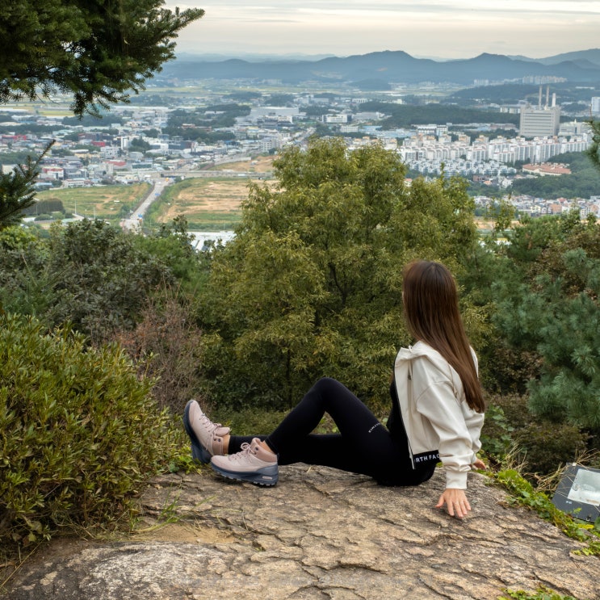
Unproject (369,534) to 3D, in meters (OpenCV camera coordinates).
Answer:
(0.31, 1.03, 3.29)

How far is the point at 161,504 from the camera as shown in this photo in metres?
3.57

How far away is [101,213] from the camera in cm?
4944

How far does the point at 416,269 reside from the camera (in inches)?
137

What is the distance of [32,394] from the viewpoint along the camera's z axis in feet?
9.38

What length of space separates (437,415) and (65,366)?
1634 mm

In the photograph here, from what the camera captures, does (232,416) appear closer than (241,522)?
No

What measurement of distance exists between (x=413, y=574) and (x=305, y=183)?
16.2m

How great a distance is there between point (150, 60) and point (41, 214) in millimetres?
40004

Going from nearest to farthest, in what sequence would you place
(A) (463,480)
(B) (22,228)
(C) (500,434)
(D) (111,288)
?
(A) (463,480) → (C) (500,434) → (D) (111,288) → (B) (22,228)

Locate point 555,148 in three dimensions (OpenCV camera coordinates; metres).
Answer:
(21.43, -12.64, 62.50)

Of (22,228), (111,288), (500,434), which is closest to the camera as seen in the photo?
(500,434)

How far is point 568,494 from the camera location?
4.42 meters

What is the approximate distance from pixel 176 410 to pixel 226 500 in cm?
1061

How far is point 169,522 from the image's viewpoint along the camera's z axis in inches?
133

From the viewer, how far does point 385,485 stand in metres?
3.88

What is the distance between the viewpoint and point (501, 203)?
2458 cm

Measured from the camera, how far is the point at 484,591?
2.89 metres

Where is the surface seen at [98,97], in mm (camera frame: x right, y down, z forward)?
(-1858, -1873, 6898)

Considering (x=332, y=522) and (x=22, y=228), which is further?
(x=22, y=228)

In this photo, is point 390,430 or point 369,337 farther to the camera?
point 369,337

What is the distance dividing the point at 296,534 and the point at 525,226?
18.9 metres

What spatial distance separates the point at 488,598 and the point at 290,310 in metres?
14.4
